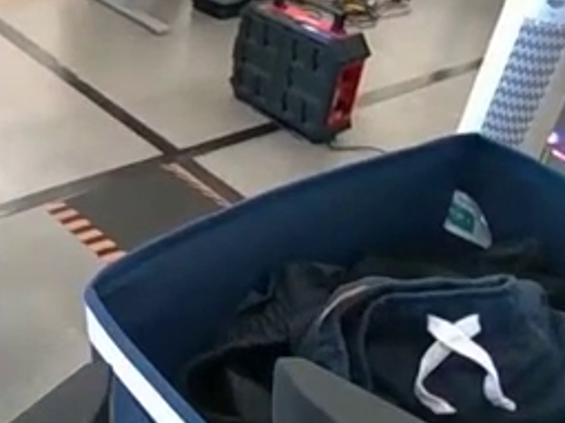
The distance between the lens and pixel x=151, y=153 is 263.1 cm.
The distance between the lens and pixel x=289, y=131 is 295.5 cm.
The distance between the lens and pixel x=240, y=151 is 275.1 cm.
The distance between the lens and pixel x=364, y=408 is 8.8 cm.
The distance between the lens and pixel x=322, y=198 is 54.7 cm.
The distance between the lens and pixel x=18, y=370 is 163.7 cm.
